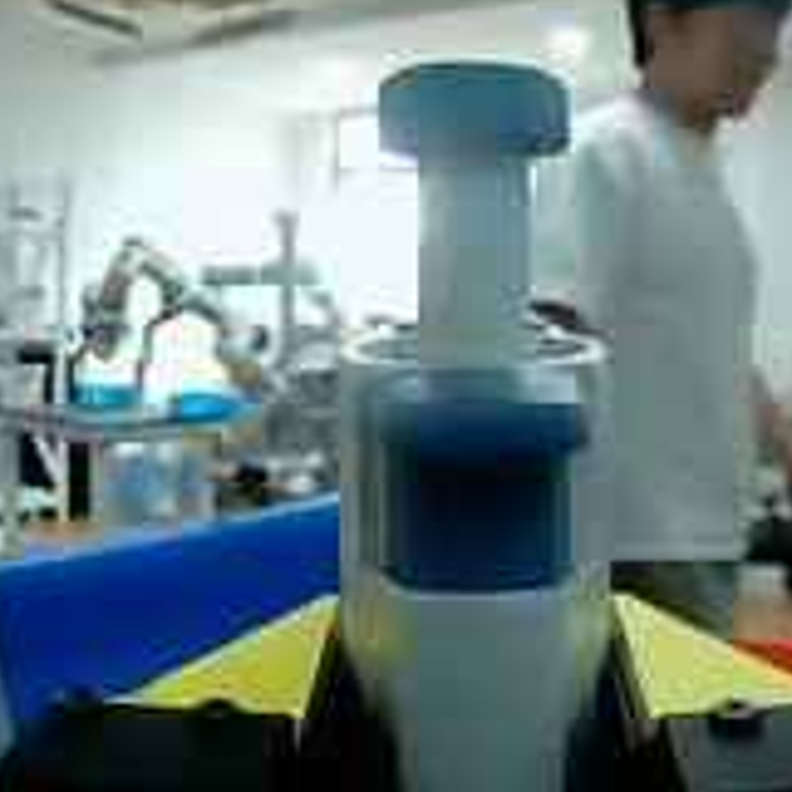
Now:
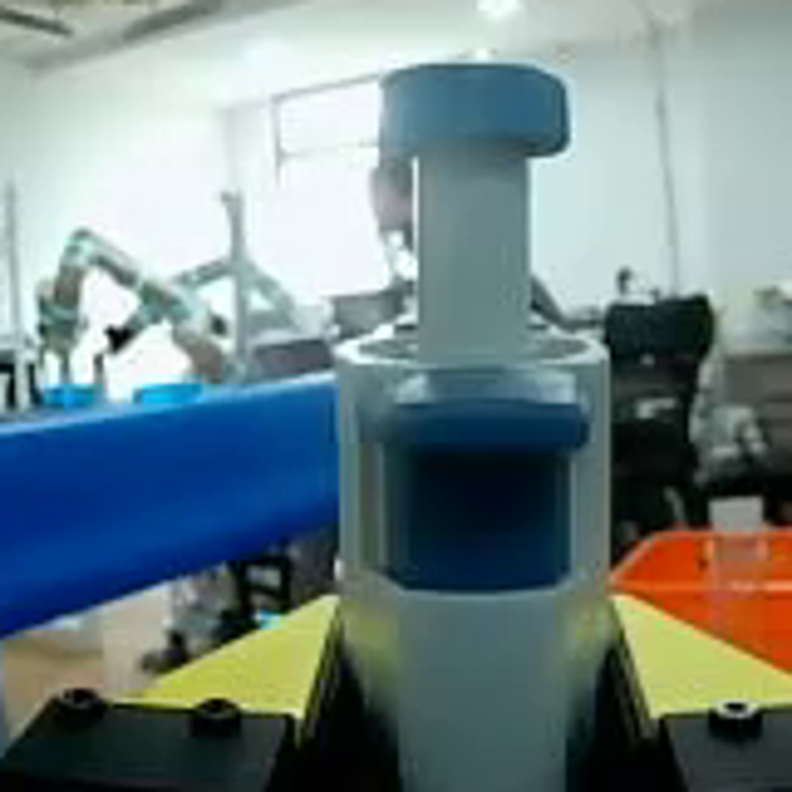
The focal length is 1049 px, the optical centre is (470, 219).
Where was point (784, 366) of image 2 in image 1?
out of view
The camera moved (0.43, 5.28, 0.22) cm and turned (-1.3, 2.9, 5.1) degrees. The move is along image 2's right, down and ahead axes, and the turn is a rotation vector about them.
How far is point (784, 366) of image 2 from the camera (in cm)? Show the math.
In image 1: out of view, so can't triangulate
Depth by eye ≈ 381.5 cm
